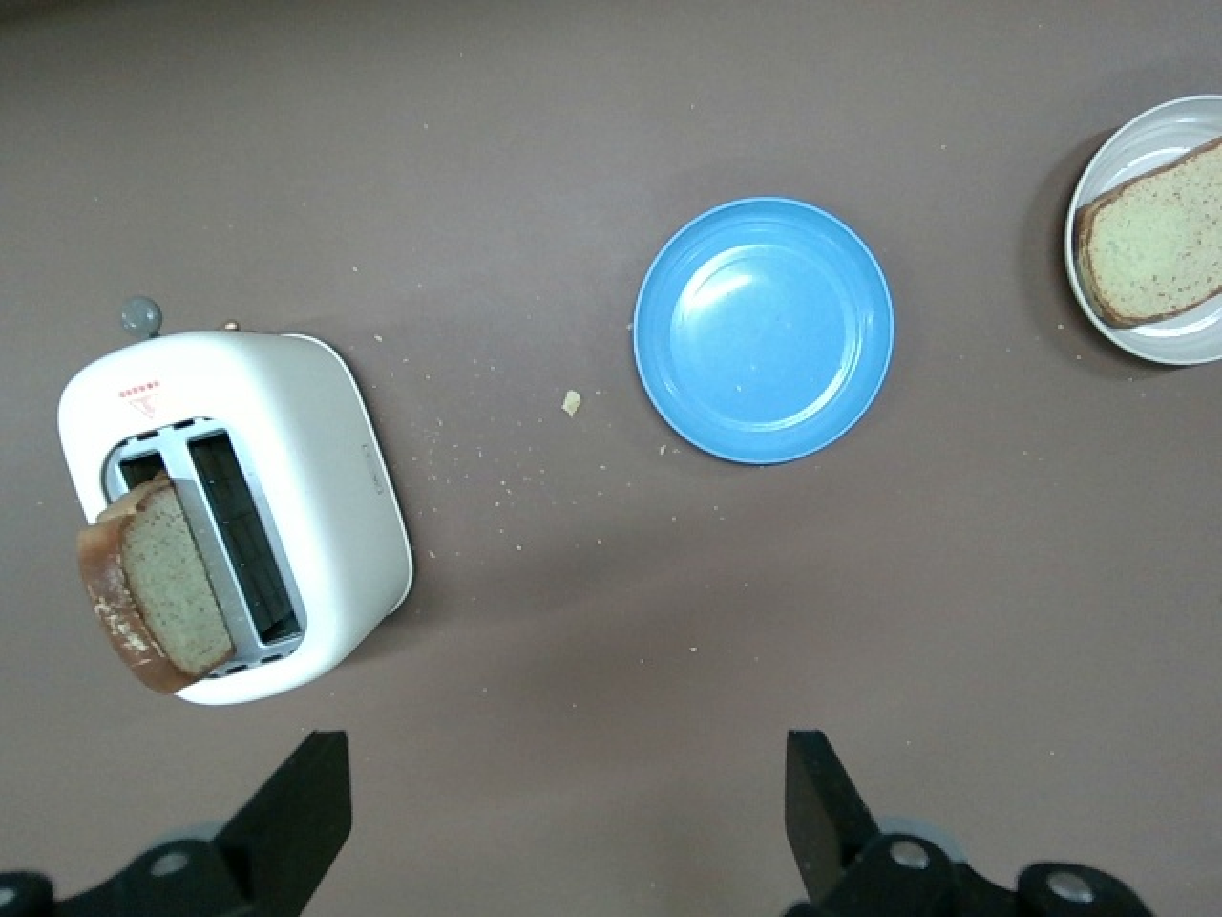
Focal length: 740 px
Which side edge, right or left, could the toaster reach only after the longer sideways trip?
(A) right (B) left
(A) right
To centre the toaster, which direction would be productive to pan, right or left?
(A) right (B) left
(B) left
